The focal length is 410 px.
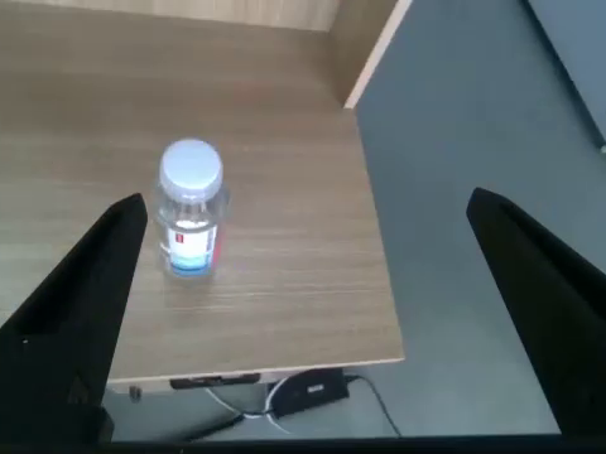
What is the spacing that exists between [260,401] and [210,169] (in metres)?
0.875

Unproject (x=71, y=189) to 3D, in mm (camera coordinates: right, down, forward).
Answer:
(-254, -41, 428)

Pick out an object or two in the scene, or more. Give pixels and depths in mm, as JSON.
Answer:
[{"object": "white cap", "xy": [191, 168], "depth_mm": 287}]

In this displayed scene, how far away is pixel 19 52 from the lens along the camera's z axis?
45.6 cm

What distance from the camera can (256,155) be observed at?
20.11 inches

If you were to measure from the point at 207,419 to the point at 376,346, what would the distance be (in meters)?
0.698

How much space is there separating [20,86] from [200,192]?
1.073 ft

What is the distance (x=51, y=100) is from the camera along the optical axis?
0.451 metres

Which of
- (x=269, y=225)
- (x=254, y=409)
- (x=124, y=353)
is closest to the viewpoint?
(x=124, y=353)

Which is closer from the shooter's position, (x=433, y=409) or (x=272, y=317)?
(x=272, y=317)

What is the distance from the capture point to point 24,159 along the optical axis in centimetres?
42.2

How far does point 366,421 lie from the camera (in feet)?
3.460

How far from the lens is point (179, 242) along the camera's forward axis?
313 mm

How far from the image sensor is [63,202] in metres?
0.421

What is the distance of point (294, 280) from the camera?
1.523 feet

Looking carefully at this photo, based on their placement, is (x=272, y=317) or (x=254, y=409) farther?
(x=254, y=409)

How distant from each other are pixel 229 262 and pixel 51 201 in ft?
0.663

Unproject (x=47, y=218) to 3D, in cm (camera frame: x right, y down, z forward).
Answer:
(-27.0, -0.9, 40.9)
